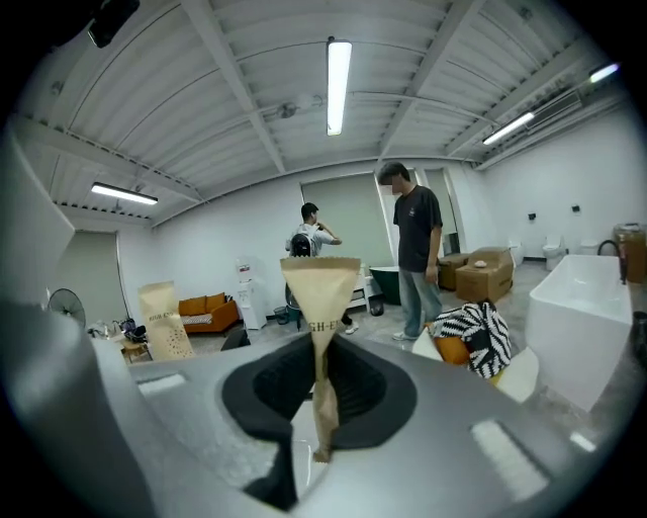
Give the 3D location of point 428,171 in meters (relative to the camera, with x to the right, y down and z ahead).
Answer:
(2.470, -2.081, 2.941)

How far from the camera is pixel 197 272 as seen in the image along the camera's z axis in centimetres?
285.5

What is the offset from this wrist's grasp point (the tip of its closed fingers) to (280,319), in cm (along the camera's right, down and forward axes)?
(-80.2, 106.0, 253.2)

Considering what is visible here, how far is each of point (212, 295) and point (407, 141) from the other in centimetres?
511.4

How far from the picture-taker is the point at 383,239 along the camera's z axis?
117.92 inches

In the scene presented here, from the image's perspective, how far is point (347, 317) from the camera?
1.910 m

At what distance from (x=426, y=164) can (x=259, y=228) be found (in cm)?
398.6

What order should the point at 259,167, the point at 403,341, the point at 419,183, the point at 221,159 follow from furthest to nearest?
the point at 419,183 > the point at 259,167 > the point at 221,159 > the point at 403,341

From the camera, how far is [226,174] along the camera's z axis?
2.415 meters

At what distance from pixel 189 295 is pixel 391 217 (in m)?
4.880

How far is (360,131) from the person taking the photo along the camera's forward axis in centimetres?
205.2

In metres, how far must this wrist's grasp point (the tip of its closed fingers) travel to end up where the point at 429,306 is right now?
1.401

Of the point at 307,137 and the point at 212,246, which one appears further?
the point at 212,246

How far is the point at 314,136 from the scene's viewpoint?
6.705 ft

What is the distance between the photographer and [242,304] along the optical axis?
8.256ft

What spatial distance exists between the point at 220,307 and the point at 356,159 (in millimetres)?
3811

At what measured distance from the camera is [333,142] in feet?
7.446

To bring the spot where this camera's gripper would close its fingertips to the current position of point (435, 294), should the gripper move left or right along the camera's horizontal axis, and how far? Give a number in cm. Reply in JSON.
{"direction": "right", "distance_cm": 93.0}

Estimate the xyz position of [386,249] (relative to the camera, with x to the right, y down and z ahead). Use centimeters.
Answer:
(127.4, -19.0, 300.1)

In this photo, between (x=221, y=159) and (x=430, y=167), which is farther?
(x=430, y=167)

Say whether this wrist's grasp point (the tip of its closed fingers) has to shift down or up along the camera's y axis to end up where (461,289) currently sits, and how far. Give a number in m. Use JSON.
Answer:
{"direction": "down", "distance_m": 0.419}

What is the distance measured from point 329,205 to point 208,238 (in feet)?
8.820

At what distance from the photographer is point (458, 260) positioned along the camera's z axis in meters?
2.116

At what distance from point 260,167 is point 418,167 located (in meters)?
3.367

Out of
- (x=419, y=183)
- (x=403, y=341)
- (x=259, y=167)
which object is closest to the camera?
(x=403, y=341)

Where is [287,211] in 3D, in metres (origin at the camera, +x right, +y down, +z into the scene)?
(-0.728, -0.920, 2.890)

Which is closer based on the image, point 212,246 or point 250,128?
point 250,128
